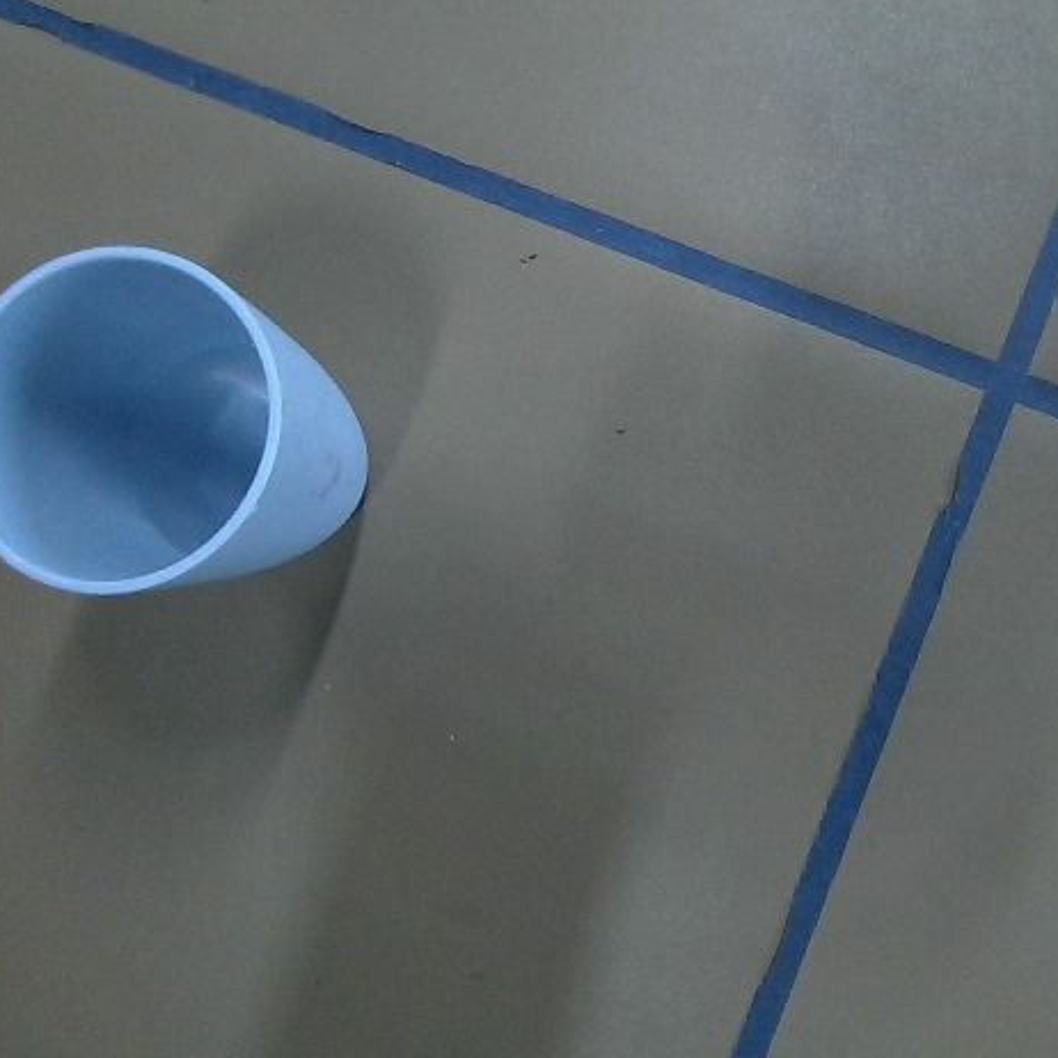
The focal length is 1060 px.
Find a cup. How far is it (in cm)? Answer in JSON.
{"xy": [145, 438], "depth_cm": 30.6}
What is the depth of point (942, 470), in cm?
33.8
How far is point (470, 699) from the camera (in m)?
0.336
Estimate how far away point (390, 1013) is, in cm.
32.9
